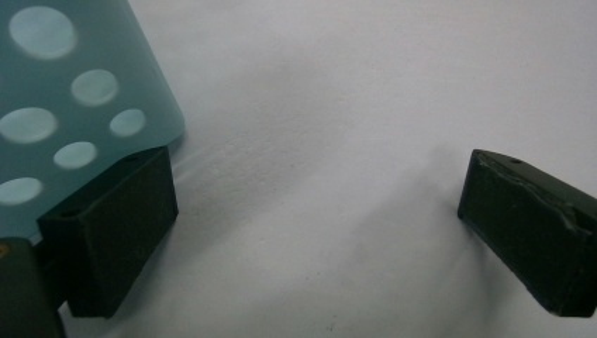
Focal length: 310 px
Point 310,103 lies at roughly 0.11 meters from the camera.
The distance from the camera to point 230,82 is 0.11 meters.
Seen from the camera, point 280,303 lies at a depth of 0.08 meters.
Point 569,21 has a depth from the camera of 0.13 meters.
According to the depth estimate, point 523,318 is 0.08 meters from the camera.
